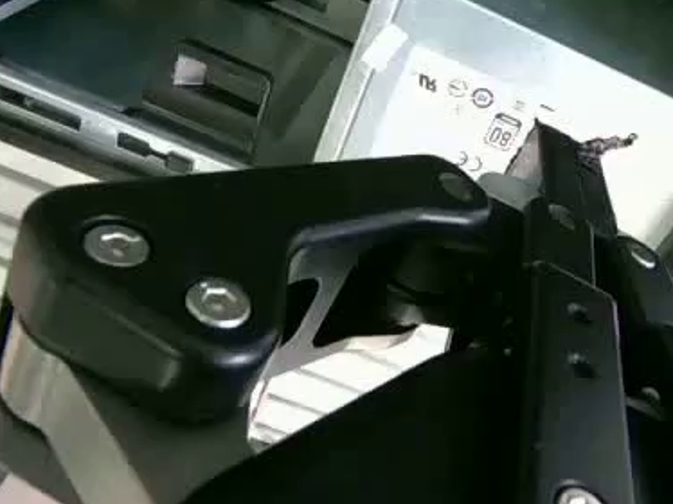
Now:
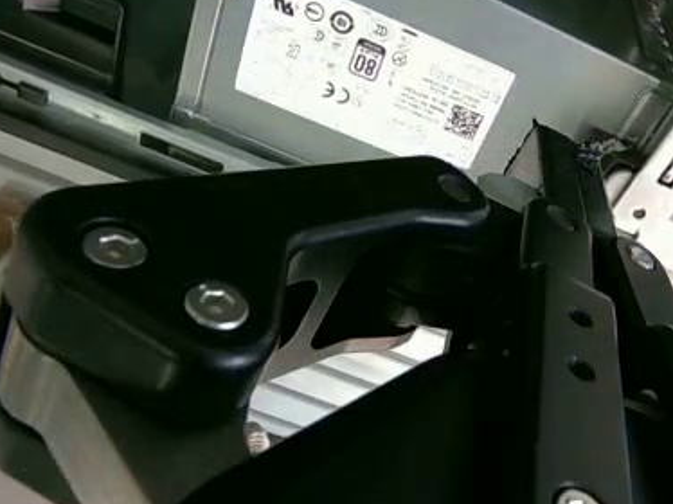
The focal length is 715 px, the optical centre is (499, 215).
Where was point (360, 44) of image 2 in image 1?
[498, 117]
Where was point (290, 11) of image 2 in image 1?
[434, 88]
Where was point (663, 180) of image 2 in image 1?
out of view
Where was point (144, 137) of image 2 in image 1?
hidden
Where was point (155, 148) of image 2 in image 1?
hidden
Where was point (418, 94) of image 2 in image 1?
hidden
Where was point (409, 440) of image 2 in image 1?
on the gripper
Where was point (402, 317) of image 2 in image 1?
on the gripper
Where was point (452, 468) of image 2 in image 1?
on the gripper
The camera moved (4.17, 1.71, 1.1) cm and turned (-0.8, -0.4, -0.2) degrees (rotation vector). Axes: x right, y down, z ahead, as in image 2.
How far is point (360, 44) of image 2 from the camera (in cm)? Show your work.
Same point in image 1: (498, 117)
Lens distortion: small
Corrected for the turn = (498, 117) rotated by (0.8, 0.4, 0.2) degrees = (503, 107)
Shift in x = 503 − 360 = 143 px
Pixels from centre = 503 − 499 = 4 px
Depth = (focal length × move right − pixels from centre × move ahead) / shift = (715 × 4.17 − 4 × 1.1) / 143 = (2981.55 − 4.4) / 143 = 2977.15 / 143 = 20.8 cm
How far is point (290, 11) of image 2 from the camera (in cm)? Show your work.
Same point in image 1: (434, 88)
Lens distortion: small
Corrected for the turn = (434, 88) rotated by (0.8, 0.4, 0.2) degrees = (439, 78)
Shift in x = 439 − 290 = 149 px
Pixels from centre = 439 − 499 = -60 px
Depth = (focal length × move right − pixels from centre × move ahead) / shift = (715 × 4.17 − (-60) × 1.1) / 149 = (2981.55 − (-66)) / 149 = 3047.55 / 149 = 20.5 cm
